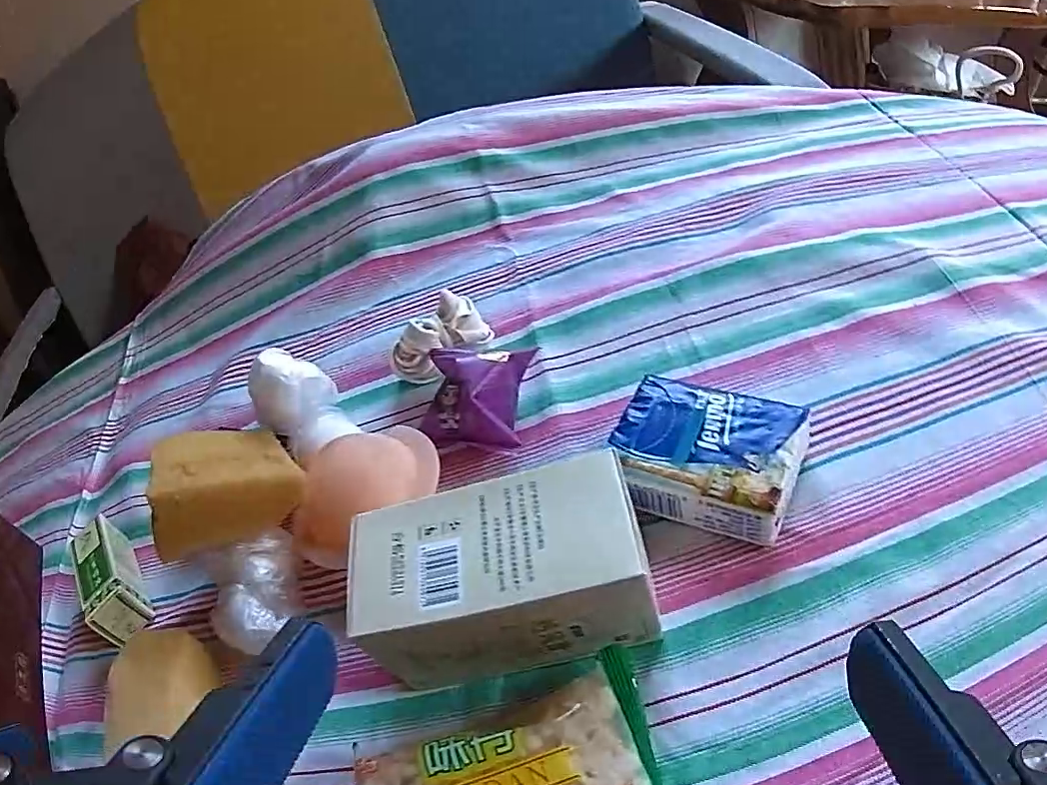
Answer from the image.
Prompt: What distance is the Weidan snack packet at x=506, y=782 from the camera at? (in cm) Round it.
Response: 17cm

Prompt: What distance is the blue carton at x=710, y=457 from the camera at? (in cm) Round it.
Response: 23cm

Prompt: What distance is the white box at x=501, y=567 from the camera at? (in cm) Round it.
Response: 19cm

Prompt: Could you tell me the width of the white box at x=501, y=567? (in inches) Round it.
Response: 3in

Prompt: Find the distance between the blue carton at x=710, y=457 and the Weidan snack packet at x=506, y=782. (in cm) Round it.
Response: 14cm

